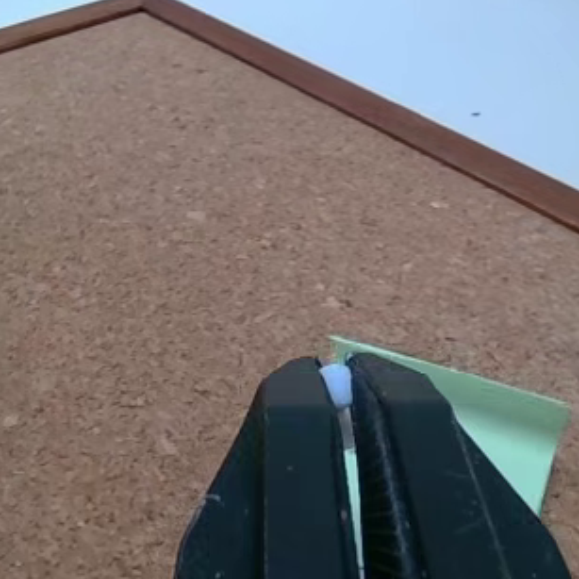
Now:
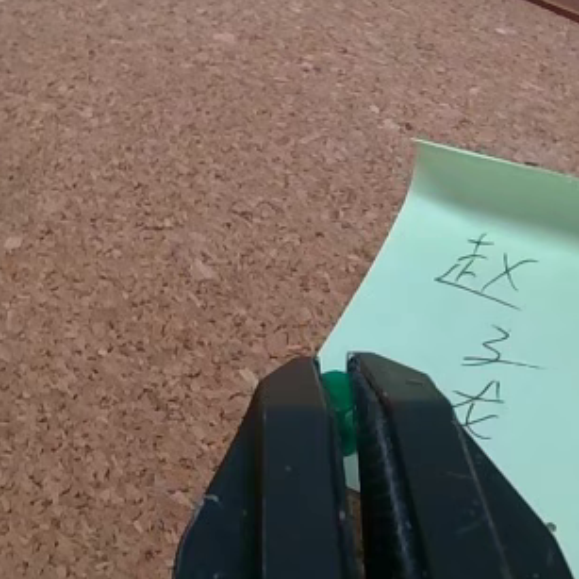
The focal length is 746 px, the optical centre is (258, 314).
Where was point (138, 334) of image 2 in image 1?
[110, 507]
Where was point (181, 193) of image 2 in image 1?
[152, 372]
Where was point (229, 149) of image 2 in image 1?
[194, 329]
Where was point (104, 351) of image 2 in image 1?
[82, 523]
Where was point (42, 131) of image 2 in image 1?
[38, 311]
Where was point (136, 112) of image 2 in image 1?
[118, 291]
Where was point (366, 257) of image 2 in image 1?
hidden
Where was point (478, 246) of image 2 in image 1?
hidden
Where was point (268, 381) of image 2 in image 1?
on the gripper
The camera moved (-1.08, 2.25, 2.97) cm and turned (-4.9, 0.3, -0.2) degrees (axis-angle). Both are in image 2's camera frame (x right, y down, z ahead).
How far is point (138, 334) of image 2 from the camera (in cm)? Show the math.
In image 1: (110, 507)
Lens distortion: small
Corrected for the turn = (110, 507) rotated by (4.9, -0.3, 0.2) degrees = (108, 440)
Parallax in y = 440 − 334 = 106 px
Pixels from centre = 440 − 314 = 126 px
Depth = (focal length × move down − pixels from centre × move ahead) ÷ parallax = (746 × 2.25 − 126 × 2.97) ÷ 106 = (1678.5 − 374.22) ÷ 106 = 1304.28 ÷ 106 = 12.3 cm
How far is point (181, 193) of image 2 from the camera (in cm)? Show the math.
In image 1: (152, 372)
Lens distortion: small
Corrected for the turn = (152, 372) rotated by (4.9, -0.3, 0.2) degrees = (148, 308)
Parallax in y = 308 − 193 = 115 px
Pixels from centre = 308 − 314 = -6 px
Depth = (focal length × move down − pixels from centre × move ahead) ÷ parallax = (746 × 2.25 − (-6) × 2.97) ÷ 115 = (1678.5 − (-17.82)) ÷ 115 = 1696.32 ÷ 115 = 14.8 cm
